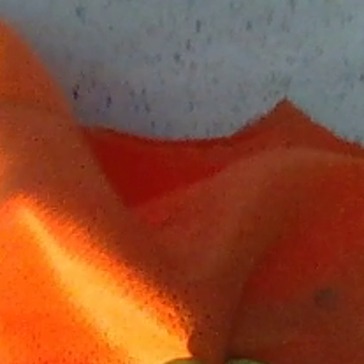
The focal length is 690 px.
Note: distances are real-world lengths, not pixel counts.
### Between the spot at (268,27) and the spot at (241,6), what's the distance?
About 0.6 inches apart.

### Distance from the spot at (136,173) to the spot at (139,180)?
Straight line: 0.2 inches.

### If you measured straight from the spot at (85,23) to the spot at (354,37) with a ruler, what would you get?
Close to 4.6 inches.

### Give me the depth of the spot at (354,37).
The depth is 10.6 inches.

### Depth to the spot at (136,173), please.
10.3 inches from the camera.

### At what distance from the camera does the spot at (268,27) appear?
Maybe 11.0 inches.

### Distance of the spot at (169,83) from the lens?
11.4 inches or so.

